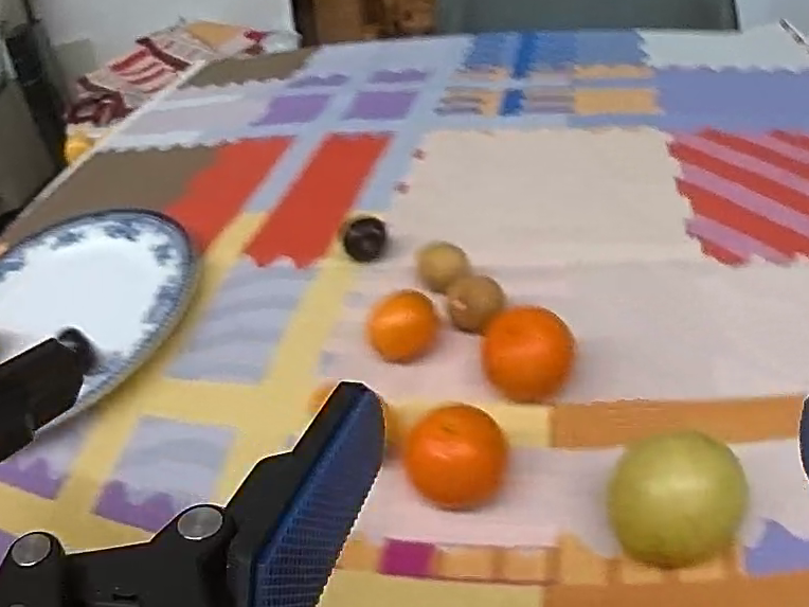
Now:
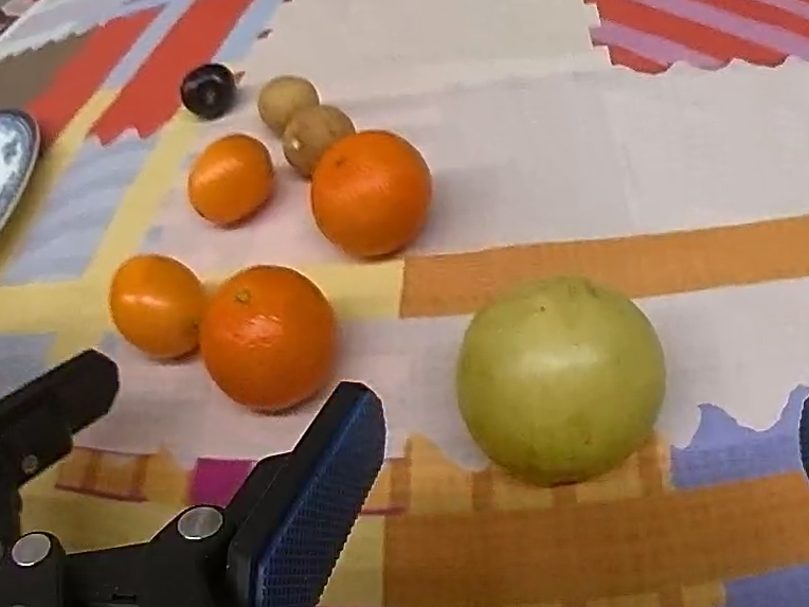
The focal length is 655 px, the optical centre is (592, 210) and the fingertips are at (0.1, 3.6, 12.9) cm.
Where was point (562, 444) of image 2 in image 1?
[680, 539]
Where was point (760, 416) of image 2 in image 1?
[807, 529]
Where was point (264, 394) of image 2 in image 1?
[456, 497]
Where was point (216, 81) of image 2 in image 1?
[375, 233]
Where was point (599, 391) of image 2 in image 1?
[707, 505]
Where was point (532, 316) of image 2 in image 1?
[669, 456]
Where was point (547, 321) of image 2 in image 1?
[679, 460]
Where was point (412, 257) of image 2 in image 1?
[556, 403]
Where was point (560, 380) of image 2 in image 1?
[684, 497]
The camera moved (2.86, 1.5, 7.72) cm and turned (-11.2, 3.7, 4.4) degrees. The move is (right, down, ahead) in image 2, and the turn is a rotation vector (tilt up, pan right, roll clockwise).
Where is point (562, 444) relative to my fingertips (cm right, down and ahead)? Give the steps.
In image 1: (680, 539)
Lens distortion: too large to triangulate
Estimated depth ~ 13.1 cm
Right of the camera ~ -0.6 cm
Down from the camera ~ 4.9 cm
From the fingertips = (right, down, depth) - fingertips = (-0.6, 4.9, 13.1) - (0.1, 3.6, 12.9) = (-0.7, 1.3, 0.2) cm
If I closed now, would that point be between the fingertips? maybe
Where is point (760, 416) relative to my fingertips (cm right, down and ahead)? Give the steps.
In image 1: (807, 529)
Lens distortion: too large to triangulate
Estimated depth ~ 16.2 cm
Right of the camera ~ 4.4 cm
Down from the camera ~ 5.4 cm
From the fingertips = (right, down, depth) - fingertips = (4.4, 5.4, 16.2) - (0.1, 3.6, 12.9) = (4.3, 1.8, 3.3) cm
If I closed now, would that point be between the fingertips? no
